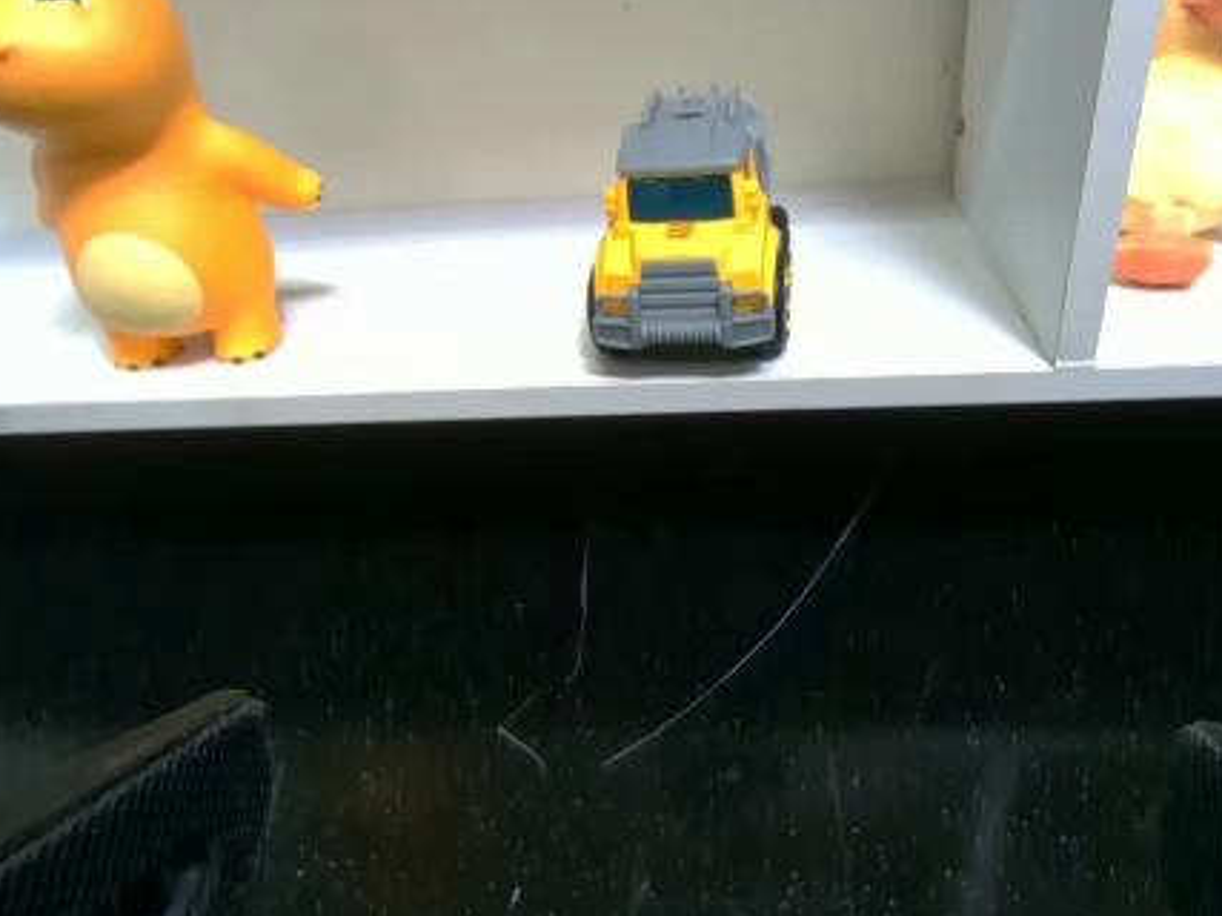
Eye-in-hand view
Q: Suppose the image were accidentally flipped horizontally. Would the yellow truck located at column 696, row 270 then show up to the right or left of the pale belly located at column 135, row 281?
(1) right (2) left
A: 2
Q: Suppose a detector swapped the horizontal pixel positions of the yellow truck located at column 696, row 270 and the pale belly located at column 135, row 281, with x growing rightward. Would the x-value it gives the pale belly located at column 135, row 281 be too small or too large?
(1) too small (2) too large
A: 2
